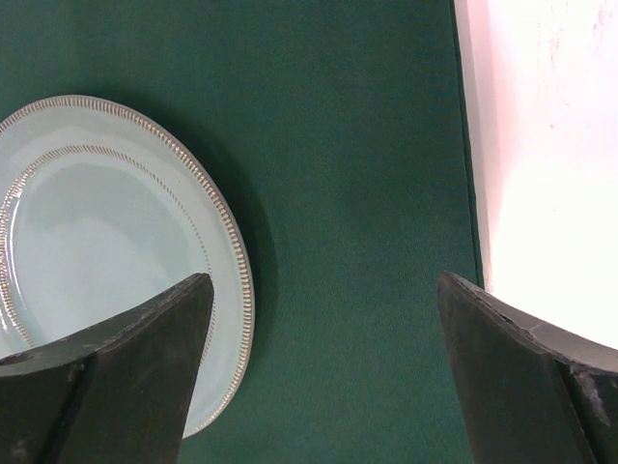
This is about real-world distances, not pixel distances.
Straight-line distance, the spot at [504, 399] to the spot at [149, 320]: 3.3 inches.
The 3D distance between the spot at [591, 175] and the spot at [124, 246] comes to 10.2 inches.
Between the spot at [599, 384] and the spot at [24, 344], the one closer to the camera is the spot at [599, 384].
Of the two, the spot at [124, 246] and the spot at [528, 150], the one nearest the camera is the spot at [528, 150].
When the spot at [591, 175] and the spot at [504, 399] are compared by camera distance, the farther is the spot at [591, 175].
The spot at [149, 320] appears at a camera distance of 3.9 inches.
